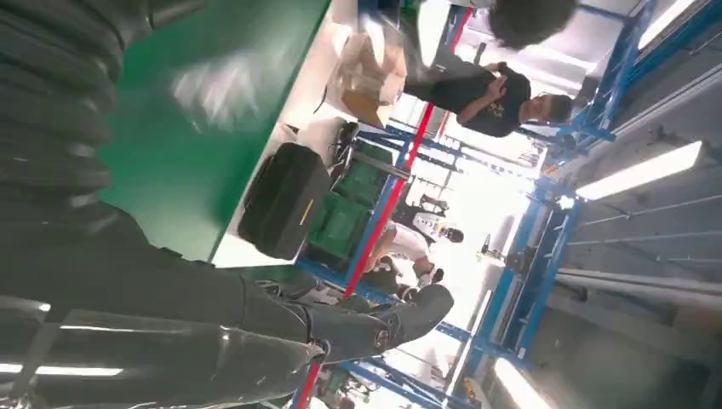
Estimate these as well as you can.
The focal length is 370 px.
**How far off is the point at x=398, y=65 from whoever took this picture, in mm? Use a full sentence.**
Relative to the camera, the point at x=398, y=65 sits at a depth of 1114 millimeters.

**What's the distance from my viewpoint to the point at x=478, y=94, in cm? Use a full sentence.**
The range from the camera to the point at x=478, y=94 is 248.1 centimeters.

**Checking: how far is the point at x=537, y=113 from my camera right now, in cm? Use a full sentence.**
In camera coordinates, the point at x=537, y=113 has a depth of 237.2 centimeters.

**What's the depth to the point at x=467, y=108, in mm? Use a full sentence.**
The range from the camera to the point at x=467, y=108 is 2551 millimeters.

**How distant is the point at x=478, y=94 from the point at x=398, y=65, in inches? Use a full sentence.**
The vector from the point at x=398, y=65 to the point at x=478, y=94 has a length of 61.5 inches.

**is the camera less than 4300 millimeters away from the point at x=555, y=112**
Yes

